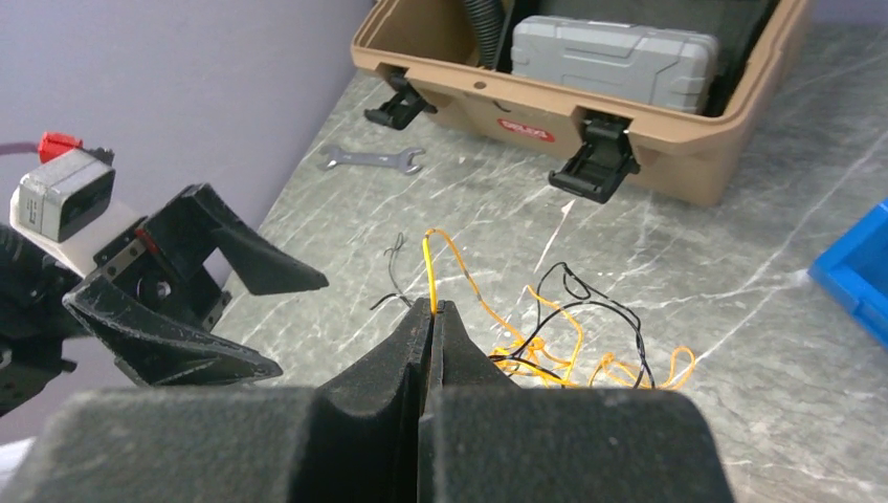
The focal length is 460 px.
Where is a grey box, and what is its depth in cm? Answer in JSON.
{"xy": [639, 63], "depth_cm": 40.7}
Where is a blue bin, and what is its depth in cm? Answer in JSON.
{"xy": [849, 269], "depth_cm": 34.5}
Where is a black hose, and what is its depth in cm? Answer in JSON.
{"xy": [485, 28], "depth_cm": 56.8}
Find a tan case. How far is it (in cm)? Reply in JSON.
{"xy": [415, 37], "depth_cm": 60.8}
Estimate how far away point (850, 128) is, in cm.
42.9
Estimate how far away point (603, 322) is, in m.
0.472
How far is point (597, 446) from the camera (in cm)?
3.0
